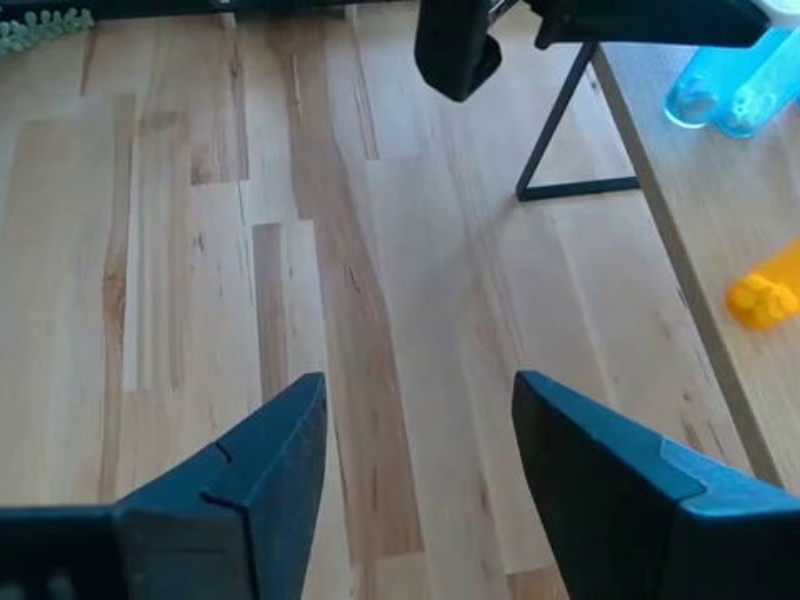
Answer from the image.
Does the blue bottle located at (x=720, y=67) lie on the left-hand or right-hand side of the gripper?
Pretty sure it's right.

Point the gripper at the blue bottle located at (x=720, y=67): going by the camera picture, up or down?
Up, toward the blue bottle located at (x=720, y=67).

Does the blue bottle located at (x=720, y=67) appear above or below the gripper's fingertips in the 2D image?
In the 2D image, the blue bottle located at (x=720, y=67) is above the gripper's fingertips.

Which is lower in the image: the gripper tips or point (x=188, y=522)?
Point (x=188, y=522) is lower in the image.

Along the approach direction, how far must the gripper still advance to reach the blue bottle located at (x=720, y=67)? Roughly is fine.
Approximately 162 mm.

